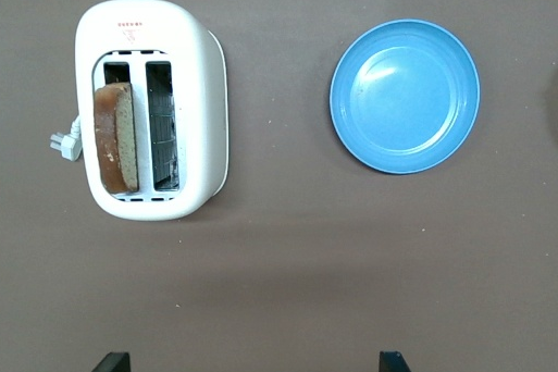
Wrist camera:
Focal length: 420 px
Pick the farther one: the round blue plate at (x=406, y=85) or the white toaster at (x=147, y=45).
round blue plate
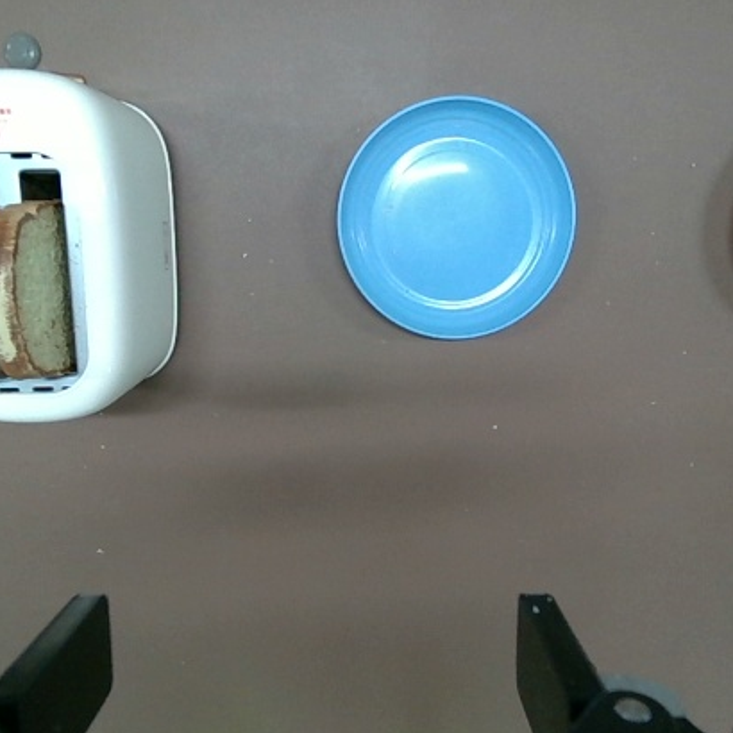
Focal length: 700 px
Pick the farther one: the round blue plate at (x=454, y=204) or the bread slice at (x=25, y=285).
round blue plate
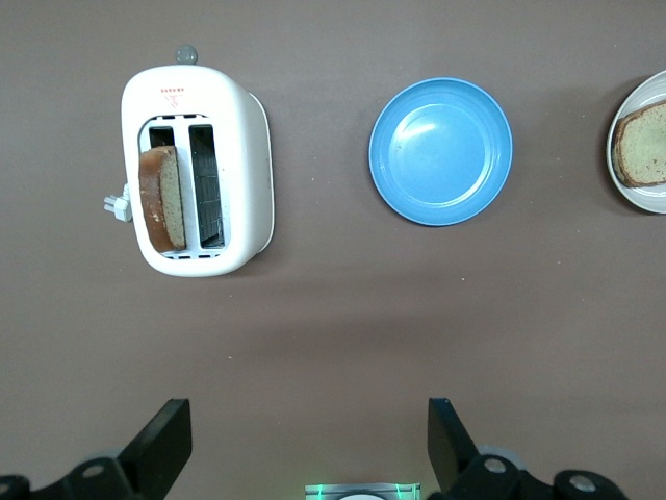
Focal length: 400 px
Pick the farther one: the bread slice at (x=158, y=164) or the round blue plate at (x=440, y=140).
round blue plate
